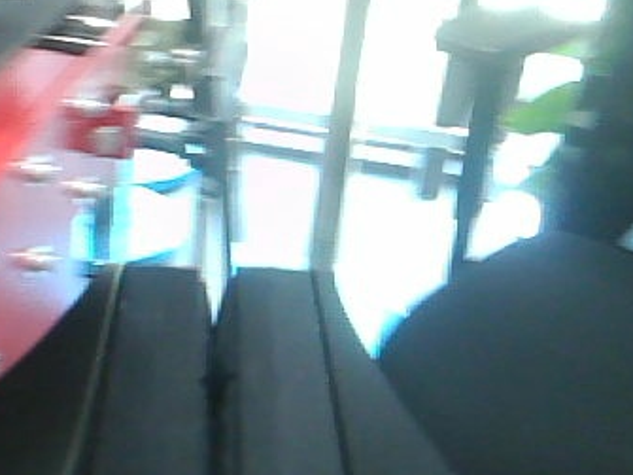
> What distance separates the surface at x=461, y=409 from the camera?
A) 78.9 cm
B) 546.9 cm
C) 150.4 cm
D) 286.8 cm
A
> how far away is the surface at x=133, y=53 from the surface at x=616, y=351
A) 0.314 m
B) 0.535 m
B
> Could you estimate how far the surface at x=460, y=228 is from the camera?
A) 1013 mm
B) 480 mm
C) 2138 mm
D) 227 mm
A
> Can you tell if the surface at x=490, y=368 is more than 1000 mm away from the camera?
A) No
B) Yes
A
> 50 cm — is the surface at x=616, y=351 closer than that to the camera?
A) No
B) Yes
A
